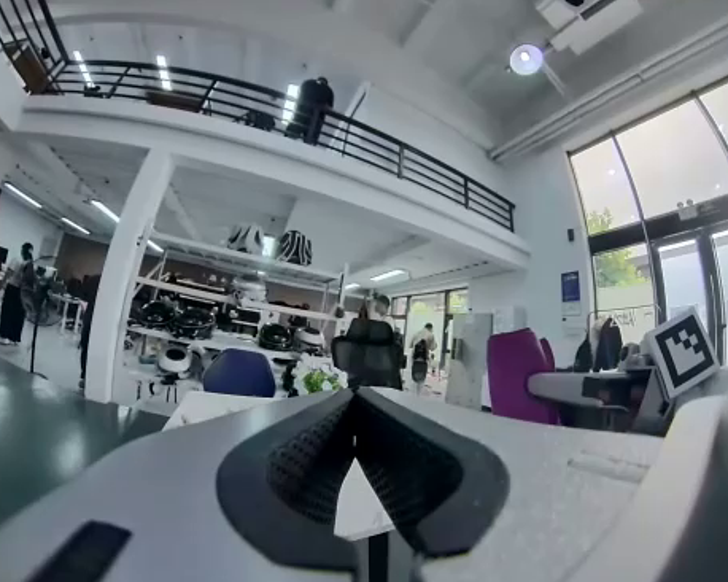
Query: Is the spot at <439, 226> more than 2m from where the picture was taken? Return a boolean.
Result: true
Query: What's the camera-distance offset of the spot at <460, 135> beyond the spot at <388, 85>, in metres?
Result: 0.72
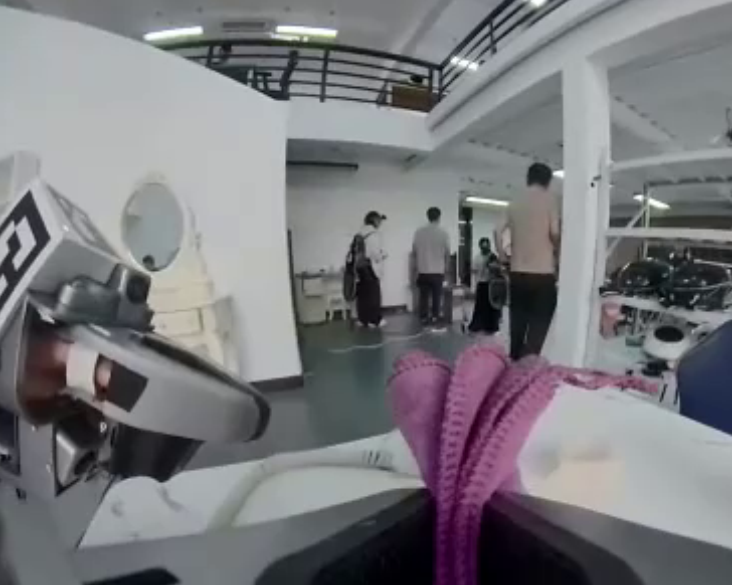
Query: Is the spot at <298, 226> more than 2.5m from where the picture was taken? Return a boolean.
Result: true
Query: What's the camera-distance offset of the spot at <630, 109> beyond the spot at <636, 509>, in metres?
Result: 1.92
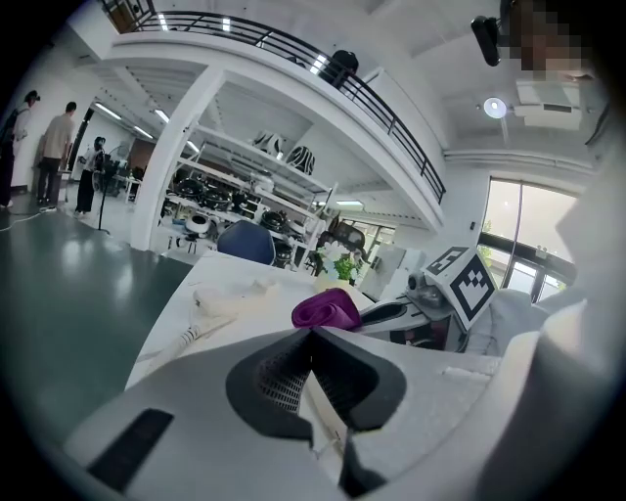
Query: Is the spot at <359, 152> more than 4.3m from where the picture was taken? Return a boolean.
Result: false
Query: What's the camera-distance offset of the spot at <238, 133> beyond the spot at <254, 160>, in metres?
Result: 1.06
